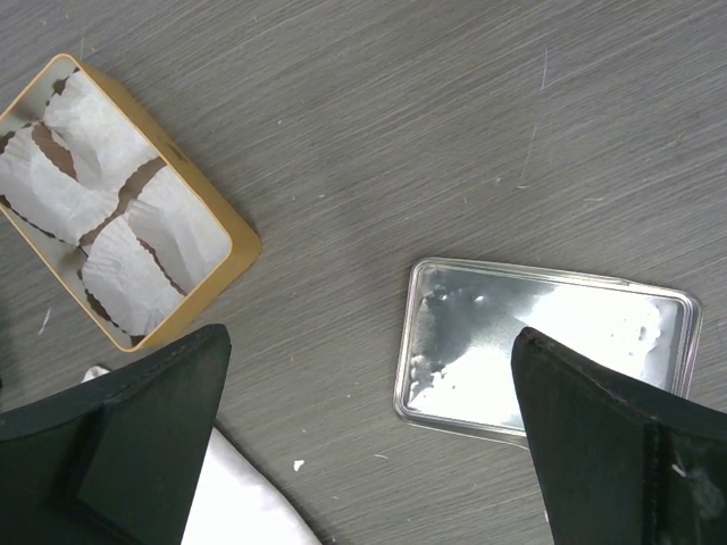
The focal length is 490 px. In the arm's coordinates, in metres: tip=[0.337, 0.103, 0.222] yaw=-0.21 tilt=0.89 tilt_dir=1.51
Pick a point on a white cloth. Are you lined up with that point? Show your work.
White cloth: at (242, 513)
Going straight down, the gripper lands at: (421, 304)
Offset right in the image ~ -0.131 m
Offset up in the image ~ -0.156 m
Image right, in the arm's axes = (cos(yaw), sin(yaw)) = (cos(-0.21), sin(-0.21)) = (0.978, -0.208)
Image up, in the arm's axes = (-sin(yaw), cos(yaw)) = (0.208, 0.978)
Move = offset right * image right + offset up * image up = -0.131 * (0.978, -0.208) + (-0.156) * (0.208, 0.978) = (-0.161, -0.125) m
Goal = tip + move = (0.337, 0.103) + (-0.161, -0.125) = (0.176, -0.022) m
Distance to move = sqrt((-0.161)**2 + (-0.125)**2) = 0.204 m
Lined up (within 0.02 m)? 0.204 >= 0.02, so no
